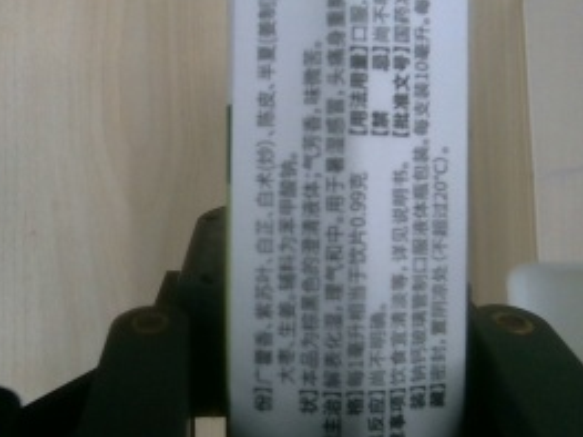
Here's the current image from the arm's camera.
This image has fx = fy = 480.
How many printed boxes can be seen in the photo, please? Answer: Just one
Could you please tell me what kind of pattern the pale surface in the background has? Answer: Light wood grain
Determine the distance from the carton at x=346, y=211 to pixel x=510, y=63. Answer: My estimate is 161 millimetres.
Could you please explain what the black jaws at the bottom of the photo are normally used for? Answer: They are normally used for gripping and holding objects.
